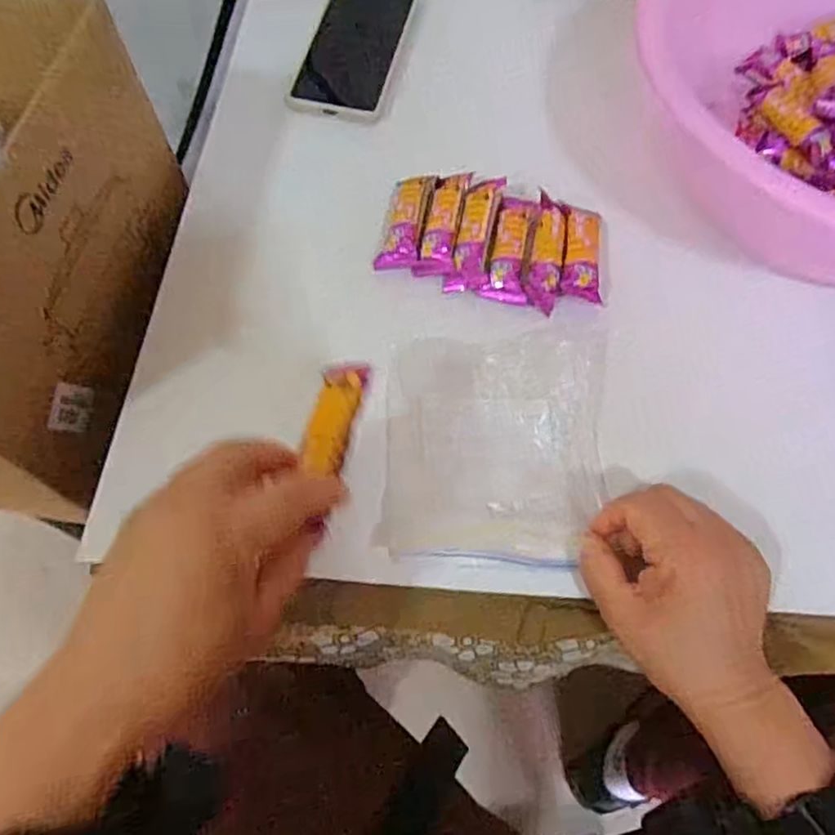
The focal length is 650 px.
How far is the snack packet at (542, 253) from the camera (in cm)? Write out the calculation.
Edge pixels: (548, 194), (537, 309)
Physical size ~ 8.0 cm
Apparent size = sqrt((548 - 537)**2 + (309 - 194)**2) = 116 px
Depth = focal length * physical size / apparent size = 650 * 8.0 / 116 = 44.8 cm
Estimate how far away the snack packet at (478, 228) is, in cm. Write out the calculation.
Edge pixels: (485, 179), (462, 291)
Physical size ~ 8.0 cm
Apparent size = sqrt((485 - 462)**2 + (291 - 179)**2) = 114 px
Depth = focal length * physical size / apparent size = 650 * 8.0 / 114 = 45.6 cm
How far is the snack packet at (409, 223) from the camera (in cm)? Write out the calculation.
Edge pixels: (418, 175), (392, 270)
Physical size ~ 7.0 cm
Apparent size = sqrt((418 - 392)**2 + (270 - 175)**2) = 98 px
Depth = focal length * physical size / apparent size = 650 * 7.0 / 98 = 46.4 cm
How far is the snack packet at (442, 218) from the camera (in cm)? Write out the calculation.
Edge pixels: (457, 173), (430, 276)
Physical size ~ 7.5 cm
Apparent size = sqrt((457 - 430)**2 + (276 - 173)**2) = 106 px
Depth = focal length * physical size / apparent size = 650 * 7.5 / 106 = 46.0 cm
